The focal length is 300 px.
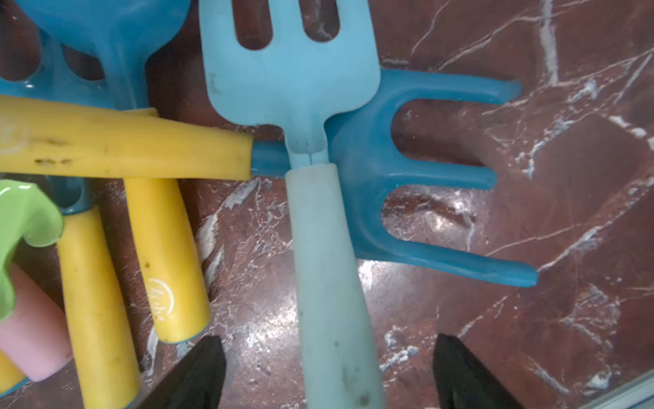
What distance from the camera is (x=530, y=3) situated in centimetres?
12.4

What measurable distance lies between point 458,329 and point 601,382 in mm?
85

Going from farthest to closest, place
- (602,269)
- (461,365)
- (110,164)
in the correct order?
1. (602,269)
2. (110,164)
3. (461,365)

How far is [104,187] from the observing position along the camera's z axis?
157mm

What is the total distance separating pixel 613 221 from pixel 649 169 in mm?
27

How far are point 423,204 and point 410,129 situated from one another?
0.117ft

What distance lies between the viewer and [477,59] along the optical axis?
0.430 feet

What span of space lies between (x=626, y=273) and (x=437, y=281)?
0.308 ft

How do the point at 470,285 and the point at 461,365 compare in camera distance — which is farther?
the point at 470,285

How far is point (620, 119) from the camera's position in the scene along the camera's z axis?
136 mm

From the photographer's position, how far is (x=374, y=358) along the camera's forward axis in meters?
0.096

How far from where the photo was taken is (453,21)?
0.418 ft

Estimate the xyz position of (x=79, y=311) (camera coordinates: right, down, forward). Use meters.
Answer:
(-0.120, 0.048, 0.151)

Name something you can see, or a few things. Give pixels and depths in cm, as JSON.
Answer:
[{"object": "light blue rake", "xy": [290, 66], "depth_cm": 10.8}]

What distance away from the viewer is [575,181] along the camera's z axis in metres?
0.145

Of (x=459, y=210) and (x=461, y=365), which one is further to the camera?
(x=459, y=210)

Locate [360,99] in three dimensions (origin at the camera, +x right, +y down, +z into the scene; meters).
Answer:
(0.013, -0.037, 0.110)

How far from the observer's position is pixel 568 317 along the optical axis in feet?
0.540
